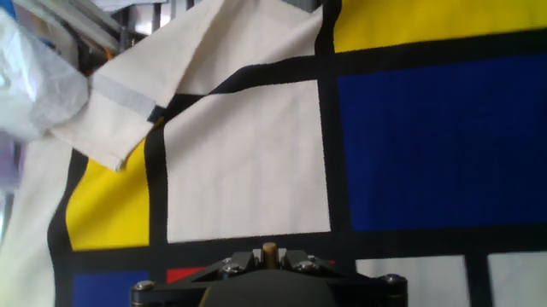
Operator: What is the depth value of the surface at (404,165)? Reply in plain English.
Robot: About 37.2 cm.
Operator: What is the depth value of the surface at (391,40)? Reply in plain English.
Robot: About 39.4 cm.
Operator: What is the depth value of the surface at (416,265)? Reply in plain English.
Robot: About 35.5 cm.
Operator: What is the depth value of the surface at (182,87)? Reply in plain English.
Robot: About 40.7 cm.
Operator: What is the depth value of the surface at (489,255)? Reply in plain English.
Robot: About 34.9 cm.
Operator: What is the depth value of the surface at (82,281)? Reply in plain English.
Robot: About 39.5 cm.
